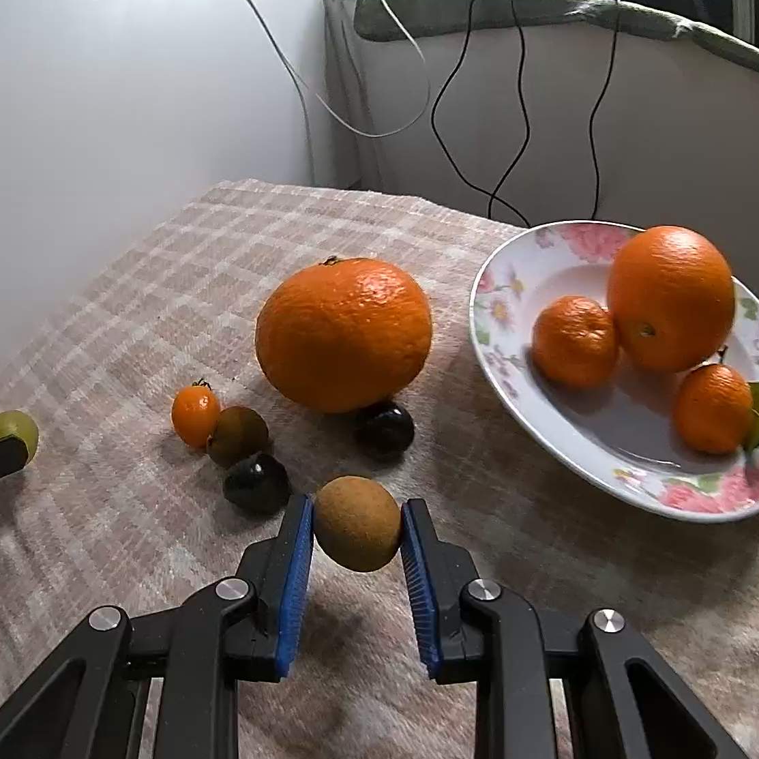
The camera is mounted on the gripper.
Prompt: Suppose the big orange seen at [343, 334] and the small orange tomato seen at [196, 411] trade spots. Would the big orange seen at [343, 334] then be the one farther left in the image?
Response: yes

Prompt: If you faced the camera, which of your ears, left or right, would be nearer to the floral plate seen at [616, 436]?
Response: left

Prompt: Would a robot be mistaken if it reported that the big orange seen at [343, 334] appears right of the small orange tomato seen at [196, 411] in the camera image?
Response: no

